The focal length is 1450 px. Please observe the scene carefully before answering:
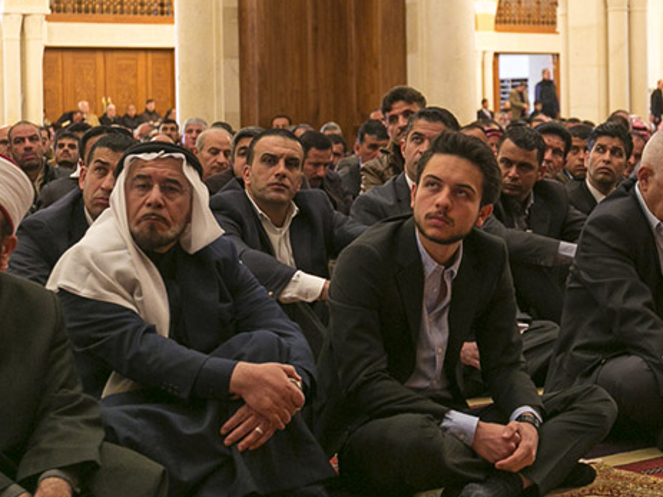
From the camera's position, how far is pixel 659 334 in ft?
12.2

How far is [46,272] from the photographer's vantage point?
12.5 ft

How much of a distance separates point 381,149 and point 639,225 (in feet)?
10.0

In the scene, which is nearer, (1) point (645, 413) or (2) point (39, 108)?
(1) point (645, 413)

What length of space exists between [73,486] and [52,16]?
16163 millimetres

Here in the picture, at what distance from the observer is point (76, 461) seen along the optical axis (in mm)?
2754

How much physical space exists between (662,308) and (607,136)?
1.56 m

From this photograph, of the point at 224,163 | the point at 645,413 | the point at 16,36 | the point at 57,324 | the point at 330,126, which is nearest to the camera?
the point at 57,324

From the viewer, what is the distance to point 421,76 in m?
9.60

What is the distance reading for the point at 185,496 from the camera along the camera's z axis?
310 centimetres

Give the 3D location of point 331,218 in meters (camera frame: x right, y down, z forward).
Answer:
(0.00, -0.10, 4.76)

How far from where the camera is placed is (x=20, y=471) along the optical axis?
9.08 feet

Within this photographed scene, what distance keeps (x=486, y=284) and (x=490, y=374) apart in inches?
8.3

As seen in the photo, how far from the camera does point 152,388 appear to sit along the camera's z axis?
324 centimetres

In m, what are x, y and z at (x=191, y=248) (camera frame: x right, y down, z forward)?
(-0.31, 0.00, 3.28)

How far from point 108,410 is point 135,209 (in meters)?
0.43

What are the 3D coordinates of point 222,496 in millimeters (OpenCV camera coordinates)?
(-223, 510, 3087)

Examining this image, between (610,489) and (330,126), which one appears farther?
(330,126)

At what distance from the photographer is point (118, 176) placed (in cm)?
324

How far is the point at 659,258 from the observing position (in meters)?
3.83

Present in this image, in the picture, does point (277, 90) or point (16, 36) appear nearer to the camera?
point (277, 90)

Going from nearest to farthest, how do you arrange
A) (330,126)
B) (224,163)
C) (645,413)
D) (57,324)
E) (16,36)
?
(57,324)
(645,413)
(224,163)
(330,126)
(16,36)

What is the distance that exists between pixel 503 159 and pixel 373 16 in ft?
15.6
